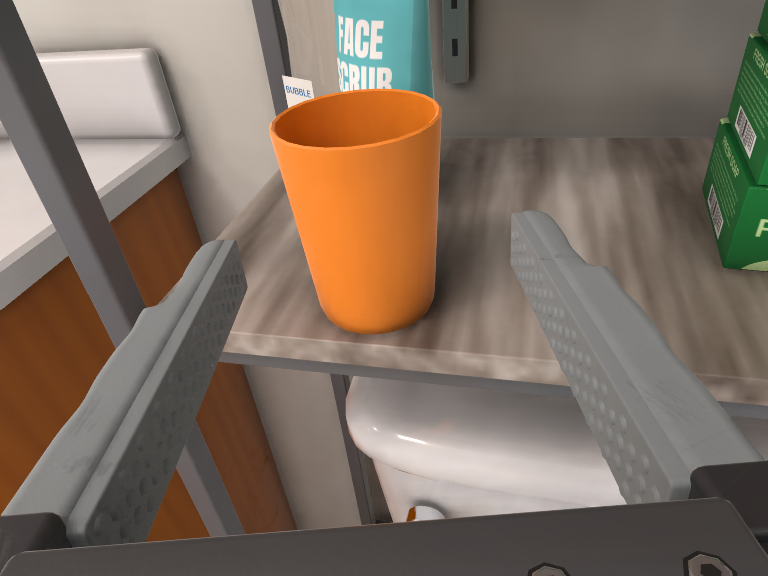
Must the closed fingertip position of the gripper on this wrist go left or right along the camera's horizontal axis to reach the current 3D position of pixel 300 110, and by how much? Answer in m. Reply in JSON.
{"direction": "left", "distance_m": 0.033}

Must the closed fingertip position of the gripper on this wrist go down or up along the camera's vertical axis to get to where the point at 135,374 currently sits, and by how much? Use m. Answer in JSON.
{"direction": "down", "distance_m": 0.028}

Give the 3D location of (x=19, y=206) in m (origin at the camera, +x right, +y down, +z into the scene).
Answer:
(-0.271, -0.061, 0.413)

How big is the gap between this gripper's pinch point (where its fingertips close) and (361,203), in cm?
4.2

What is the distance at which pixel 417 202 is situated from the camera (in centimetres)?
21.4

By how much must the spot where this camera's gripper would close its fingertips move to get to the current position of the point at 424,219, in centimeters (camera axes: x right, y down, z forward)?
(1.9, -1.6, 5.5)

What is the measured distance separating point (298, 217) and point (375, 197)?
0.039 meters

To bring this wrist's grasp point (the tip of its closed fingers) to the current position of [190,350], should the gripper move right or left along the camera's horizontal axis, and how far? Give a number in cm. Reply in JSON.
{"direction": "left", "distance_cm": 4.0}

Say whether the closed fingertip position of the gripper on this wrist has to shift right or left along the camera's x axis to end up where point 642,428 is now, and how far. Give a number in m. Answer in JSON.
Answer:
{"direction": "right", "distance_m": 0.042}

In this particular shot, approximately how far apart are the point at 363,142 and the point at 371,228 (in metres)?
0.063

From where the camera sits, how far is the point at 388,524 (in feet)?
0.202

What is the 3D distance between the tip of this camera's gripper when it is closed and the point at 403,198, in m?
0.047

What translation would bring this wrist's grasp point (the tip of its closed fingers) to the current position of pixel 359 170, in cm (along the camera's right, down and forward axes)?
(-0.6, -3.0, 2.8)

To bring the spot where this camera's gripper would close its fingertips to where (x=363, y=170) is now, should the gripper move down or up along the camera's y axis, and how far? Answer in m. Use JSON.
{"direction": "up", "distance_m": 0.030}

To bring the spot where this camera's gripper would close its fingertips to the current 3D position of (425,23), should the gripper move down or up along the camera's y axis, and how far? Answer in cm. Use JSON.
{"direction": "up", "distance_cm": 12.3}

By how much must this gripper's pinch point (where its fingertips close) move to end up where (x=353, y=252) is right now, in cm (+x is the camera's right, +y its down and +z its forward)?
(-1.0, -0.3, 5.1)

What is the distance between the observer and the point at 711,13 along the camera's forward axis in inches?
14.58

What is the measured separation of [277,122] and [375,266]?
0.070 metres

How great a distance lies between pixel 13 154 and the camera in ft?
1.671

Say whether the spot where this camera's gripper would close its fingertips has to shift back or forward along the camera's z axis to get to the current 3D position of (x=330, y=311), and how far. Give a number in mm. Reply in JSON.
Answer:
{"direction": "forward", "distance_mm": 82}
